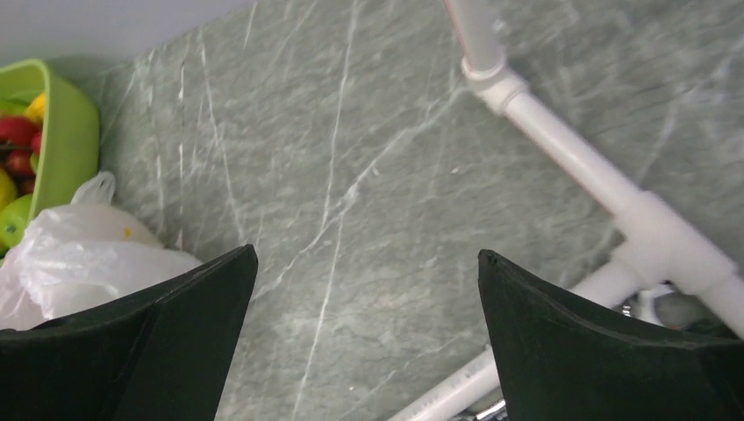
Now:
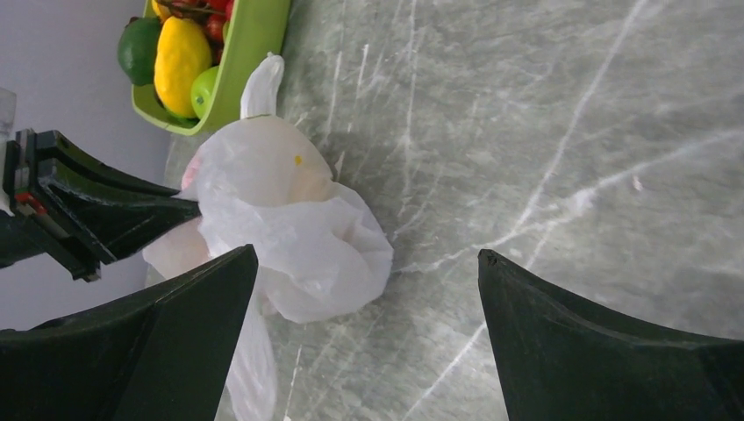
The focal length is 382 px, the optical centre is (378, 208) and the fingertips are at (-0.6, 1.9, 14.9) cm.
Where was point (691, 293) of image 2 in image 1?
[420, 217]
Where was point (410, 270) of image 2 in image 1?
[261, 294]
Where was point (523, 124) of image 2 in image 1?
[305, 161]
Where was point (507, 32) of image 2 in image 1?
[279, 112]
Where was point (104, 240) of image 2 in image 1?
out of view
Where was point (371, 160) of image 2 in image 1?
[207, 227]
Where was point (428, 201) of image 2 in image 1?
[259, 237]
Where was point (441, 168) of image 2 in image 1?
[262, 210]
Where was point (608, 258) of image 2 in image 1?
[377, 219]
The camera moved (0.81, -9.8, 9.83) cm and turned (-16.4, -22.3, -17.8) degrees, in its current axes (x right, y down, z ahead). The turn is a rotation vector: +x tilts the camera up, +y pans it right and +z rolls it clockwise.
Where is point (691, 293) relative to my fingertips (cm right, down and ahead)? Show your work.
Same point in image 1: (420, 217)
Lens distortion: small
Corrected for the turn = (420, 217) rotated by (16.4, 22.3, 17.8) degrees = (602, 140)
Shift in y = 140 − 293 = -153 px
Pixels from centre = 140 − 208 = -68 px
Depth = (focal length × move down − pixels from centre × move ahead) ÷ shift = (382 × (-9.8) − (-68) × 9.83) ÷ (-153) = (-3743.6 − (-668.44)) ÷ (-153) = -3075.16 ÷ (-153) = 20.1 cm
Right of the camera ≈ 16.7 cm
Down from the camera ≈ 4.5 cm
From the fingertips = (right, down, depth) − fingertips = (16.7, 4.5, 20.1) − (-0.6, 1.9, 14.9) = (17.3, 2.6, 5.2) cm
Between the fingers? no
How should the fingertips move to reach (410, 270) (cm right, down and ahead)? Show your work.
Same point in image 1: (261, 294)
Lens distortion: small
Corrected for the turn = (261, 294) rotated by (16.4, 22.3, 17.8) degrees = (410, 167)
Shift in y = 167 − 270 = -103 px
Pixels from centre = 167 − 208 = -41 px
Depth = (focal length × move down − pixels from centre × move ahead) ÷ shift = (382 × (-9.8) − (-41) × 9.83) ÷ (-103) = (-3743.6 − (-403.03)) ÷ (-103) = -3340.57 ÷ (-103) = 32.4 cm
Right of the camera = (x − centre x) × depth ÷ focal length = (410 − 378) × 32.4 ÷ 382 = 2.7 cm
Down from the camera = (y − centre y) × depth ÷ focal length = (270 − 208) × 32.4 ÷ 382 = 5.3 cm
From the fingertips = (right, down, depth) − fingertips = (2.7, 5.3, 32.4) − (-0.6, 1.9, 14.9) = (3.3, 3.4, 17.5) cm
Between the fingers? no
